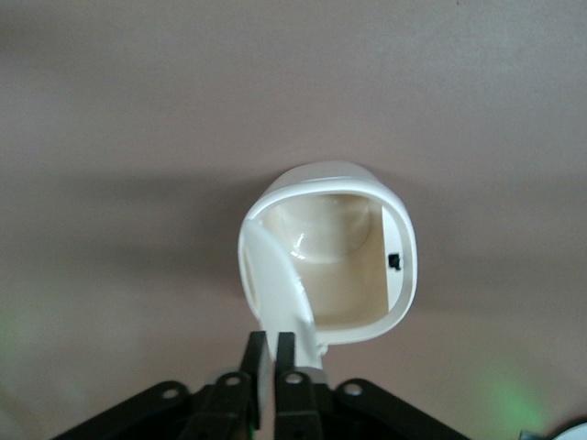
- the flip lid at column 280, row 293 observed depth: 19 cm
- camera depth of the spot at column 296, row 306: 17 cm
- depth order the spot at column 111, row 416 vs the spot at column 305, row 73 - farther: the spot at column 305, row 73
